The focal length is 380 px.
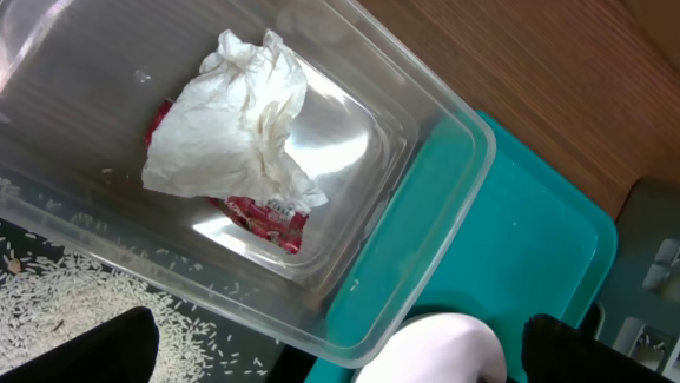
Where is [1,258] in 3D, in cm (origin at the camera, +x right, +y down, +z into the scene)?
(-22.9, 4.6, 25.9)

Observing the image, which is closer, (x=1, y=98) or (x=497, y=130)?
(x=1, y=98)

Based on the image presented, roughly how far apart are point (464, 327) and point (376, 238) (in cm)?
14.4

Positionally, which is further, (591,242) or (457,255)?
(591,242)

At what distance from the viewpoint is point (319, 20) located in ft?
0.909

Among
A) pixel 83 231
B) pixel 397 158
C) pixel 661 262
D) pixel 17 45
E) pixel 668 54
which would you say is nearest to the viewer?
pixel 83 231

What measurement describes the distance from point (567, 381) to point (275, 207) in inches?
8.82

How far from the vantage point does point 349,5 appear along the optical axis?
0.219 m

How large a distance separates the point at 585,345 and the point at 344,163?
266 millimetres

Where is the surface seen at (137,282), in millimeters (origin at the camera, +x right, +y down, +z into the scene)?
(-154, 69, 290)

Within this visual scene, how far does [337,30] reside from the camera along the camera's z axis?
0.281m

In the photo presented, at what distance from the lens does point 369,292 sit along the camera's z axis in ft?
1.163

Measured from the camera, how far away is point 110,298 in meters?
0.284

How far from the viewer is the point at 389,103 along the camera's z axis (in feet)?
1.085

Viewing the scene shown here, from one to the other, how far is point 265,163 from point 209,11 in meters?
0.120

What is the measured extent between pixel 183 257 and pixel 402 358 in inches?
9.17

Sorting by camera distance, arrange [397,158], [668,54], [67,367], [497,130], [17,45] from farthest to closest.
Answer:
[668,54] > [497,130] > [397,158] > [17,45] > [67,367]

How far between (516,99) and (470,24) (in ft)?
0.301

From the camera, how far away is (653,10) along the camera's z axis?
1.354 ft

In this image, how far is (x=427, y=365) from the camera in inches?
15.48

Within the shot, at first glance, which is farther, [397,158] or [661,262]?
[661,262]

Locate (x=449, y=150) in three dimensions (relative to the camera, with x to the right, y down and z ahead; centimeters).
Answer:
(9.0, -3.4, 31.5)

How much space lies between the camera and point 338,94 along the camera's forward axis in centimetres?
31.9
